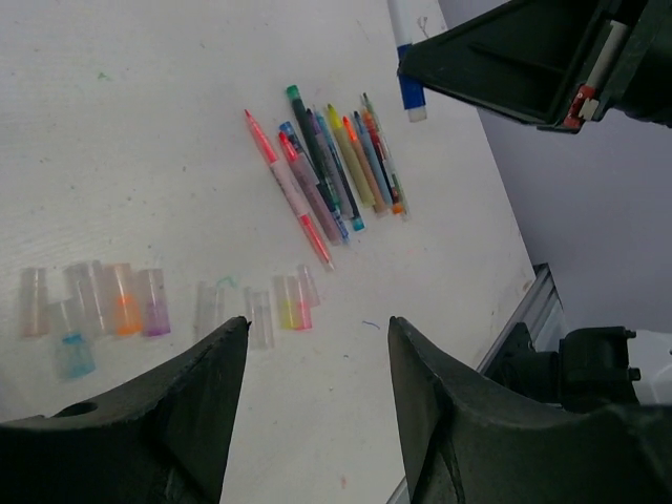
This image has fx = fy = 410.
Given 20 centimeters, is the spot at pixel (x=159, y=248) nearer the camera than that? Reply YES or NO. Answer: NO
Can you estimate how far the spot at pixel (x=349, y=118) is from the spot at pixel (x=279, y=224)? Use a full sentence. Answer: A string stretched from the spot at pixel (x=279, y=224) to the spot at pixel (x=349, y=118) would measure 15.8 centimeters.
The spot at pixel (x=159, y=248) and the spot at pixel (x=191, y=211): distance? Use a full sentence. Answer: The direct distance between the spot at pixel (x=159, y=248) and the spot at pixel (x=191, y=211) works out to 3.5 centimeters.
How far away from the viewer does the spot at pixel (x=104, y=211) sit? Use a full sentence. Answer: The camera depth at the spot at pixel (x=104, y=211) is 23.1 centimeters.
Find the depth of the spot at pixel (x=191, y=211). Use a full sentence. Answer: The picture puts the spot at pixel (x=191, y=211) at a depth of 27.0 centimeters.
The spot at pixel (x=645, y=312) is how far from the camera? Use a full sentence. Answer: By my estimate, the spot at pixel (x=645, y=312) is 67.7 centimeters from the camera.
Distance of the spot at pixel (x=414, y=37) from the lens? Use a full sentence. Answer: From where the picture was taken, the spot at pixel (x=414, y=37) is about 56.4 centimeters away.
does the spot at pixel (x=349, y=118) sit further than 27 centimeters away from the lens
Reply YES or NO. Answer: YES
